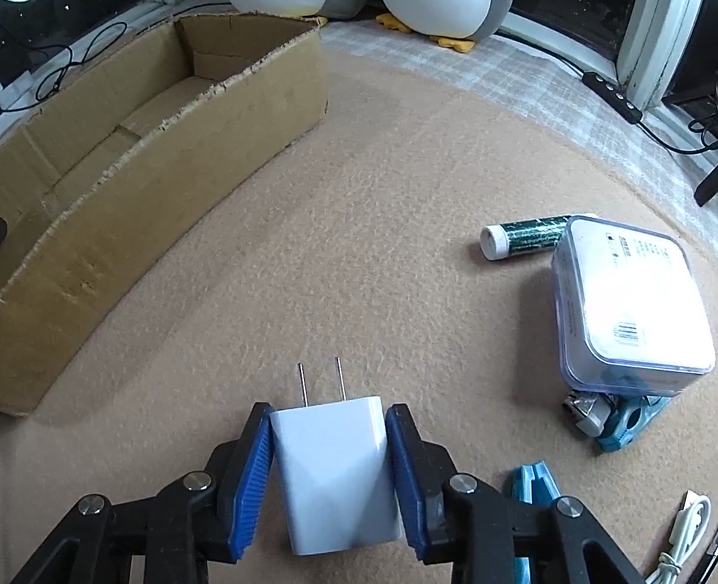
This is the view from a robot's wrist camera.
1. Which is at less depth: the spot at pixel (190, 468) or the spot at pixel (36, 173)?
spot at pixel (190, 468)
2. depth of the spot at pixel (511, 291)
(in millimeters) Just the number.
156
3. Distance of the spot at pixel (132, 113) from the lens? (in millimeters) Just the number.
232
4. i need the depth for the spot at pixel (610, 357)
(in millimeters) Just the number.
101
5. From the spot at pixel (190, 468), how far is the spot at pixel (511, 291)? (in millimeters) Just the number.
157
